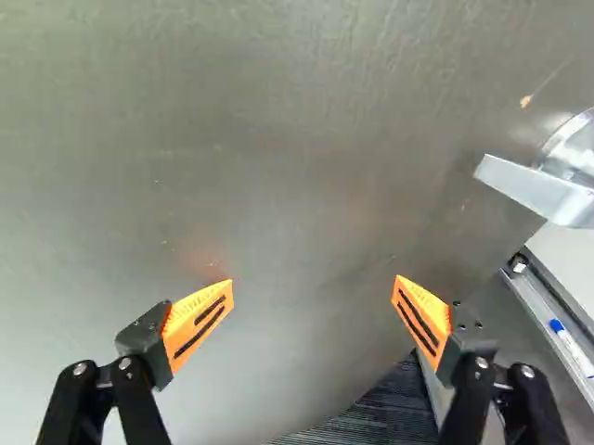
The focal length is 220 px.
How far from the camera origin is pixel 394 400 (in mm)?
914

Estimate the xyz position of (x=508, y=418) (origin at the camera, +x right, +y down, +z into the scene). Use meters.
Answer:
(0.094, 0.086, 0.098)

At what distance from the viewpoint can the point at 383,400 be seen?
91.0cm

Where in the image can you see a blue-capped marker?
(571,346)

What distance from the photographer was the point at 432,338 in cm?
12.9

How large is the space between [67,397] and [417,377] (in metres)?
1.251

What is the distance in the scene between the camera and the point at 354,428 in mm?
819

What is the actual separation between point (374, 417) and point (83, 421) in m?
1.076

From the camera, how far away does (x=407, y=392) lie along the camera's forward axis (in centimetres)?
94.4

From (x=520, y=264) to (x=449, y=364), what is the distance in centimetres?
69.1

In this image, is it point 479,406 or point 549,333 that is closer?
point 479,406

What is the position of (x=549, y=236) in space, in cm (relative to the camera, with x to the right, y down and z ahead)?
(62.5, 1.2, 55.0)

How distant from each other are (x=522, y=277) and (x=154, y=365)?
0.809 metres

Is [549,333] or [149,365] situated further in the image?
[549,333]

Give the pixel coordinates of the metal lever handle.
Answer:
(534, 190)

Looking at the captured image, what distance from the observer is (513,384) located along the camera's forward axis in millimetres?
97

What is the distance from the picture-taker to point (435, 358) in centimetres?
12.5

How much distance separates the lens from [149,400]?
3.39 inches

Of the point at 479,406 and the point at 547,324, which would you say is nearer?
the point at 479,406
